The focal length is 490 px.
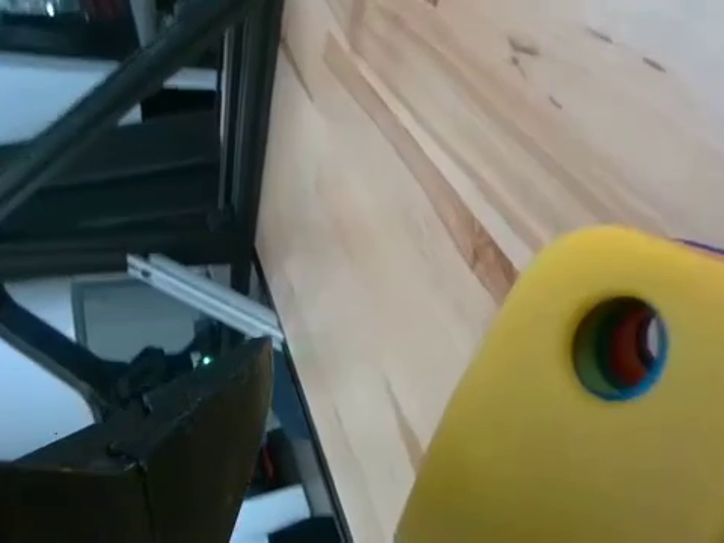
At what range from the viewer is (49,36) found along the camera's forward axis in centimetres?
288.9

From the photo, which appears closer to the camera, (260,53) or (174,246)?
(260,53)

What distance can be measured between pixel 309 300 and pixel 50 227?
0.23 metres

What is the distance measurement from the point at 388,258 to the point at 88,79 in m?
3.38

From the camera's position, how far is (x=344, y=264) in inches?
10.54

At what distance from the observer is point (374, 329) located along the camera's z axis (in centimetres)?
24.1

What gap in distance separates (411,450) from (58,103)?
340.5 cm

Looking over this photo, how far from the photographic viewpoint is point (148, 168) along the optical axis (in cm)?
267.5

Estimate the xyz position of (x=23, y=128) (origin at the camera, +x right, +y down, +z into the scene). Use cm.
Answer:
(-193.4, -81.5, 285.1)

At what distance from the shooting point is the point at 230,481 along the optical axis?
0.08 metres

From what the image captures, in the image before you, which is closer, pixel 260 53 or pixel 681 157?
pixel 681 157

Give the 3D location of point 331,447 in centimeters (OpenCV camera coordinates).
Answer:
(-2.0, 11.3, 31.7)

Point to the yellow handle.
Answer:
(613, 394)

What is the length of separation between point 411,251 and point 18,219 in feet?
1.13

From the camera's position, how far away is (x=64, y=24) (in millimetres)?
2896

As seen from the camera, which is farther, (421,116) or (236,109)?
(236,109)

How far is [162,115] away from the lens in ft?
10.56

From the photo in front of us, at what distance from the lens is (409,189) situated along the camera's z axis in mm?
199
